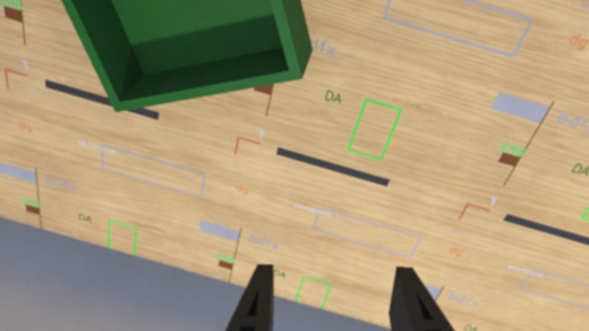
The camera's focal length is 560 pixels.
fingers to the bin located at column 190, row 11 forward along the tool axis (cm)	35.8
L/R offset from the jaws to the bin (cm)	9.4 left
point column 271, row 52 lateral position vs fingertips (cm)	3.0 left
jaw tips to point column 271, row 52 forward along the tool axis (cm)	34.2
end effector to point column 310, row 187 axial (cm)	35.2
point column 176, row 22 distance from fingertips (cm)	37.9
